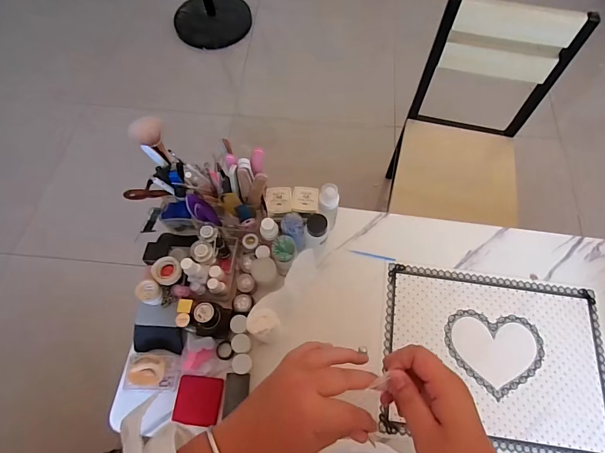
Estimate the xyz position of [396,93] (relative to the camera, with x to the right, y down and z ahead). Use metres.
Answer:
(0.456, -0.650, 1.738)

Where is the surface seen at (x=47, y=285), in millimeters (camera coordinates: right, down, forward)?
(-1043, 239, 1532)

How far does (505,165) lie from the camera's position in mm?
1111

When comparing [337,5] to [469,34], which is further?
[337,5]

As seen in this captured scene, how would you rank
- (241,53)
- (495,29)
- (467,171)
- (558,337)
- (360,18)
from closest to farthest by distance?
1. (558,337)
2. (495,29)
3. (467,171)
4. (241,53)
5. (360,18)

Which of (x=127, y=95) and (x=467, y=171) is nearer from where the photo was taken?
(x=467, y=171)

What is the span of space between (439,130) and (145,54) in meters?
1.73

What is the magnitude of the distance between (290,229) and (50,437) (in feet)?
4.73

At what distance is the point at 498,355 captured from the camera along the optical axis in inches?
24.88

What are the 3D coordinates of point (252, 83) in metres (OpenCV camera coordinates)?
(-0.277, -0.802, 2.026)

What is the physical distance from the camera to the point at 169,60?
79.75 inches

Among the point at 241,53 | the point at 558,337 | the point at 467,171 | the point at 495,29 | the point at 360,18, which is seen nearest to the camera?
the point at 558,337

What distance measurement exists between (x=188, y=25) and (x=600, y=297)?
2.10 meters

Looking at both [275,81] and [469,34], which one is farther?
[275,81]

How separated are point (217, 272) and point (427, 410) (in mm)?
405

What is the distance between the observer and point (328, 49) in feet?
7.19

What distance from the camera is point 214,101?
2093 millimetres

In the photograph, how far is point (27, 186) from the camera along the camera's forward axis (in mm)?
1735

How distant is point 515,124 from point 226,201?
1.01 meters

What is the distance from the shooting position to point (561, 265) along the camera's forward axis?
2.258ft

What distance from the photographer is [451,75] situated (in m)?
1.07

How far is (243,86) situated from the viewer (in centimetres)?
202.2

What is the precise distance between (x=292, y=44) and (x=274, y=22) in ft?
0.52
